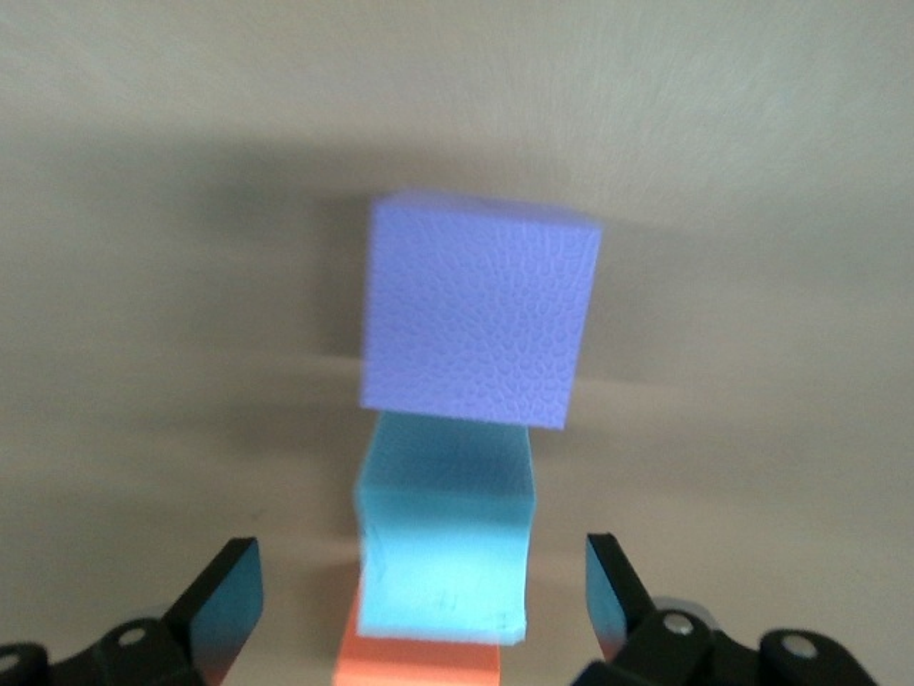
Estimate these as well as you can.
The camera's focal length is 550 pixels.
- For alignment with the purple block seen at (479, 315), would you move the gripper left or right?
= right
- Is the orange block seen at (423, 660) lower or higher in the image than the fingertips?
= lower
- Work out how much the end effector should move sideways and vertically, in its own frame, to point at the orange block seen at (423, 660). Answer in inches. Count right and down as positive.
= (-0.1, 2.6)
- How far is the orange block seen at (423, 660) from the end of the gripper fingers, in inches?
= 3.0
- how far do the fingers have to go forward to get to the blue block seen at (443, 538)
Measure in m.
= 0.013
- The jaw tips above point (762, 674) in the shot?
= yes
